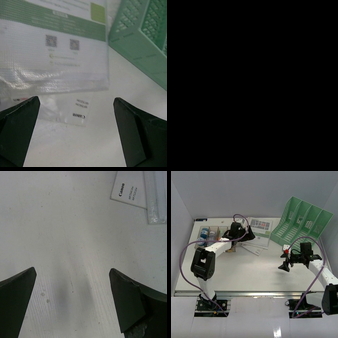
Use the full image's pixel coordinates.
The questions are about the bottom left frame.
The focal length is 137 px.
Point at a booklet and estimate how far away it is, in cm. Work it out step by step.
Location: (128, 192)
Edge pixels: (112, 190), (144, 190)
Size in pixels = 144 - 112 = 32 px
Real size ≈ 7.0 cm
Depth = focal length * real size / size in pixels = 137 * 7.0 / 32 = 30.0 cm
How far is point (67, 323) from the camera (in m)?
0.243
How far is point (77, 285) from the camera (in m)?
0.256
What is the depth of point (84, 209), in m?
0.285
